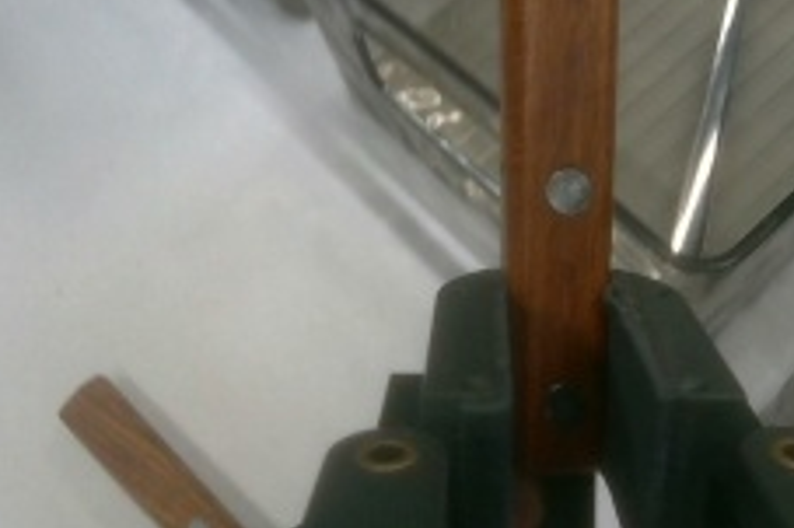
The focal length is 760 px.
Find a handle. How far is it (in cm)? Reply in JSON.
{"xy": [103, 417], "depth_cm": 21.7}
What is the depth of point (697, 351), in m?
0.08
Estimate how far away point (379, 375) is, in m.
0.22
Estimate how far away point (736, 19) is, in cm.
25.5
